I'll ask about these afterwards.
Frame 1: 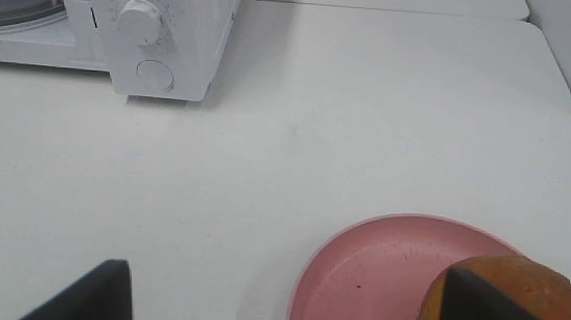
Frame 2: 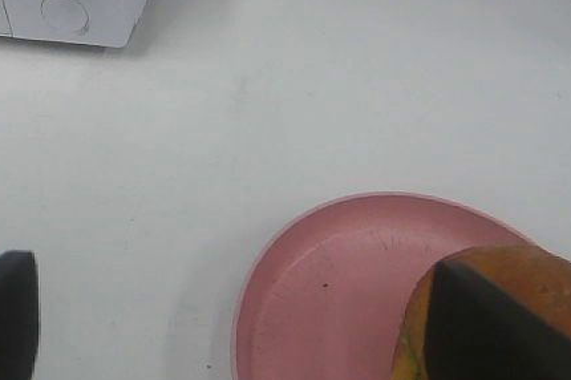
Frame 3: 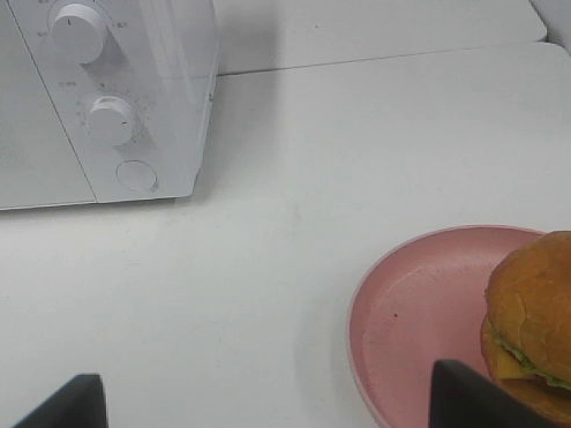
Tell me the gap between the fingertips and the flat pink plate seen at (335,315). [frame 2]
279 millimeters.
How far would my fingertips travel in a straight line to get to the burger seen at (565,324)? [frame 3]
252 millimeters.
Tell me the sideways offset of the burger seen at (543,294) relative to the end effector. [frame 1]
Right: 139 millimeters.
